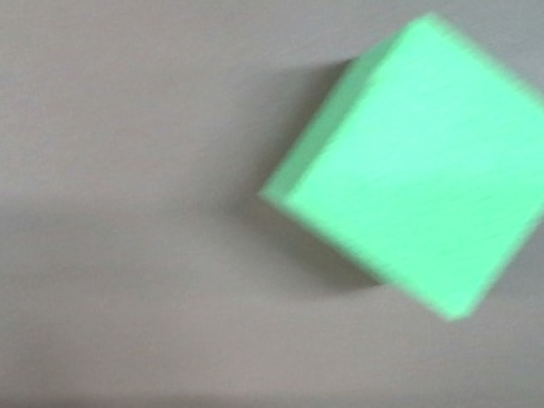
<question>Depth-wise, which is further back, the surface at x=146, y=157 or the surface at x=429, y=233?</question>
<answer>The surface at x=146, y=157.</answer>
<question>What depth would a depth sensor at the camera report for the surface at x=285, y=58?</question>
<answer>238 millimeters.</answer>
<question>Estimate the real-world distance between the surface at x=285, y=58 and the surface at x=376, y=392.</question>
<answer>130 millimeters.</answer>
